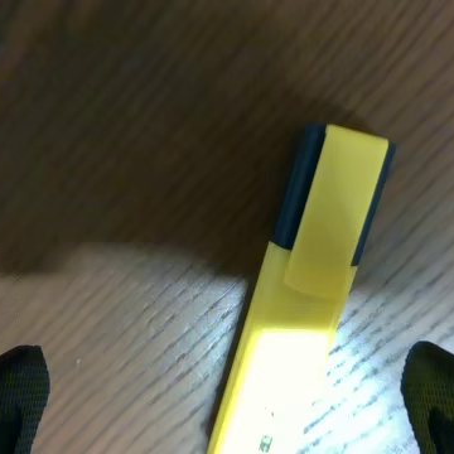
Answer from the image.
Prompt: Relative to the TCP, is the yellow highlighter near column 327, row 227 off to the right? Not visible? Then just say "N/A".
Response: yes

